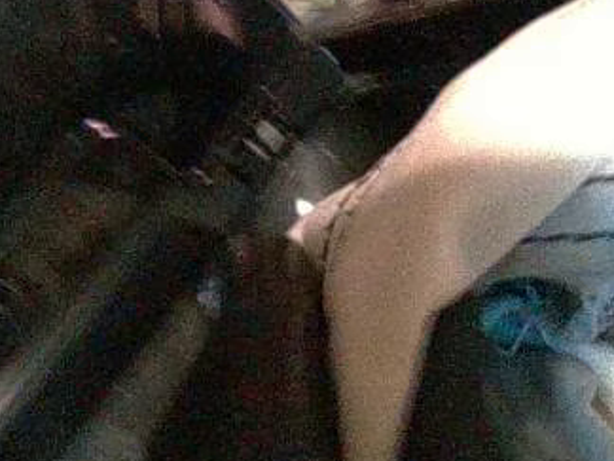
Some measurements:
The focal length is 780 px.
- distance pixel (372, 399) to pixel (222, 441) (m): 0.013
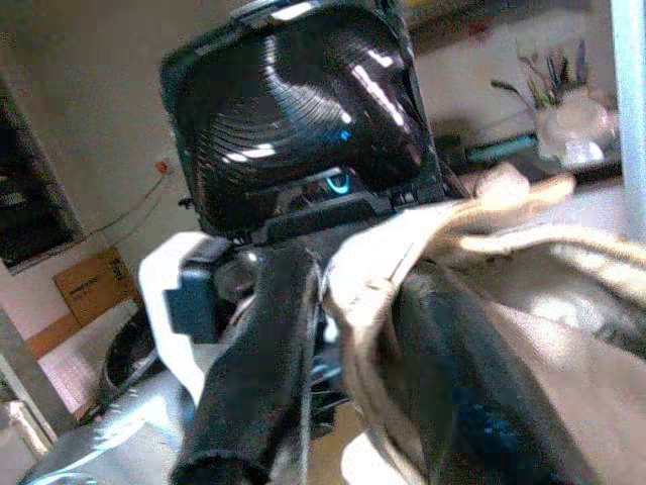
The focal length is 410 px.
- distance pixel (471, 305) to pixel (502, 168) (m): 1.172
